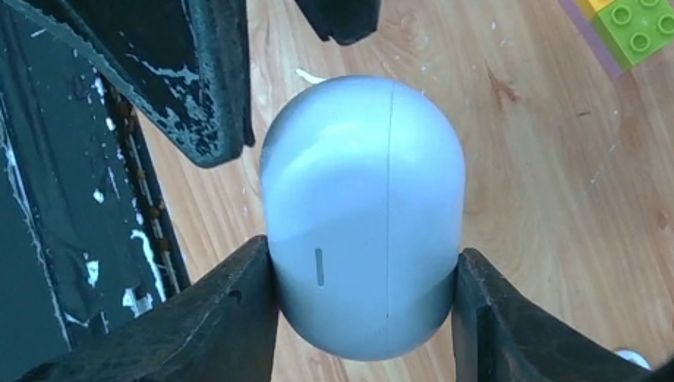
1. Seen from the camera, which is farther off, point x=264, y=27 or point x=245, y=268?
Point x=264, y=27
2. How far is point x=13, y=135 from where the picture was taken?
Approximately 38.6 centimetres
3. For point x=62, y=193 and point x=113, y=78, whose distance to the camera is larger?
Point x=62, y=193
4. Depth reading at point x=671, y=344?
Approximately 32.4 centimetres
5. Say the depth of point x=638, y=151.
Approximately 32.9 centimetres
